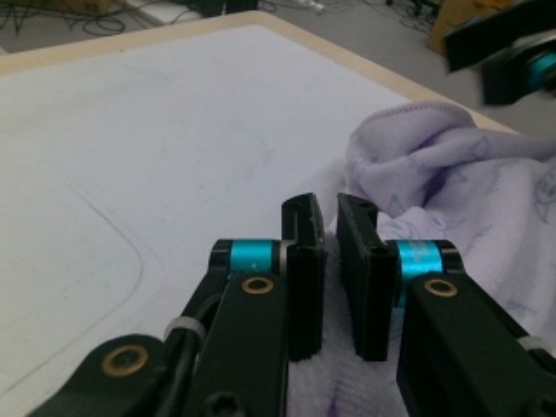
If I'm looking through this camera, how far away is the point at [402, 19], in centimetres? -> 295.1 cm
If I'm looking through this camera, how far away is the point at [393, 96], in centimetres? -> 40.7 cm
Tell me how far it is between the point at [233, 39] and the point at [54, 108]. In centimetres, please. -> 22.9 cm
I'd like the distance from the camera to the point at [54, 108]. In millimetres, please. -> 281 mm
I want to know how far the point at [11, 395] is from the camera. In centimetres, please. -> 14.7 cm
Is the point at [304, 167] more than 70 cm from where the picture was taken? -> no
